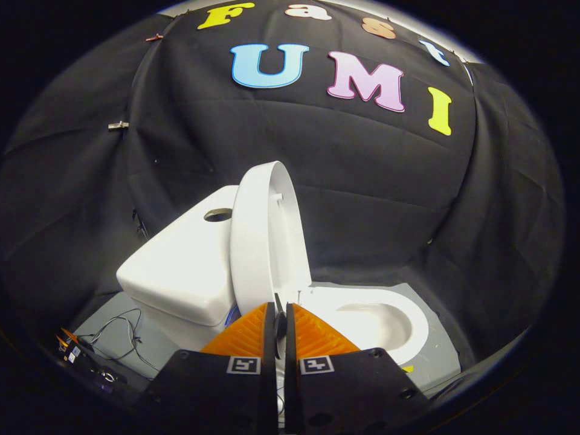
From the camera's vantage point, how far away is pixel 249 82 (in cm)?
61.8

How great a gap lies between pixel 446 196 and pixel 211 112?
4.475ft

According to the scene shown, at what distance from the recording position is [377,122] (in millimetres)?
714

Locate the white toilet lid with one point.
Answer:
[256,241]

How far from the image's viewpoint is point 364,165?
83.5 centimetres

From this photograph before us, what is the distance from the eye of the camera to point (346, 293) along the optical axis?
0.620m

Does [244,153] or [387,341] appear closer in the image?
[387,341]

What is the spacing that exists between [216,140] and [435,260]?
162.5 centimetres

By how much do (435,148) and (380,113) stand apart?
38.1 centimetres

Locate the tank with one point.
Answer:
(180,272)

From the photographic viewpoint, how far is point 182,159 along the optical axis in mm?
800

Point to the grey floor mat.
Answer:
[437,362]

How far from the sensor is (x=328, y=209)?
0.981m

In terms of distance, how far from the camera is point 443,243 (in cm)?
101.3

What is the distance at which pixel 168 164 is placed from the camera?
0.810 meters

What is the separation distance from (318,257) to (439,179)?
92.1cm

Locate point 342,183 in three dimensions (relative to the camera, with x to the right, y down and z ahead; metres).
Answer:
(0.250, -0.183, 0.895)

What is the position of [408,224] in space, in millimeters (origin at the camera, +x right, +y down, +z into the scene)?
(712, 45, 1015)

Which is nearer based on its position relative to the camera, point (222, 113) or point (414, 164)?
point (222, 113)

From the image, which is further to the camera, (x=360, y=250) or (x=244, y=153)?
(x=360, y=250)
